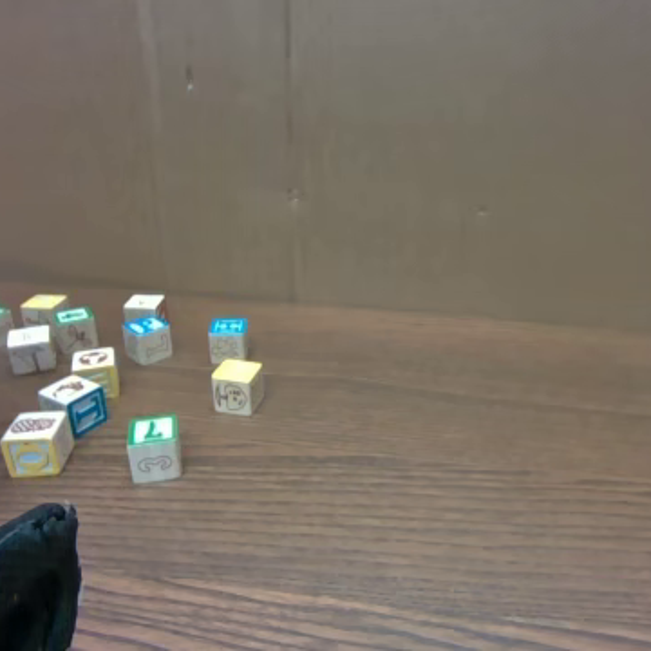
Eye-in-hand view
1. From the middle of the image, which direction, left or right, should a sideways sweep go so that it reaches the border having never met the blue-lettered block at pixel 73,396?
right
2. Sorting the image centre and the white block at pixel 152,436 by x ascending, which comes first, the centre or the object?
the object
